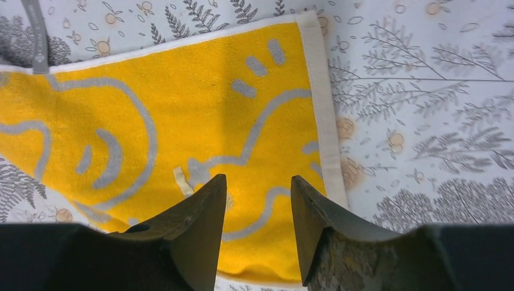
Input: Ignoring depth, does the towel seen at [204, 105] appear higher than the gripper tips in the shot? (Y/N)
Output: Y
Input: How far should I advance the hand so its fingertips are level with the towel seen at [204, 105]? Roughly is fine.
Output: about 9 centimetres
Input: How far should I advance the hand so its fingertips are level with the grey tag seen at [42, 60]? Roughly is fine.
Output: about 12 centimetres
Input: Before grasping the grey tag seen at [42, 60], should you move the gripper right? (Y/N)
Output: N
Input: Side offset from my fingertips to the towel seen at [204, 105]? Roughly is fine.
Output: left by 5 centimetres
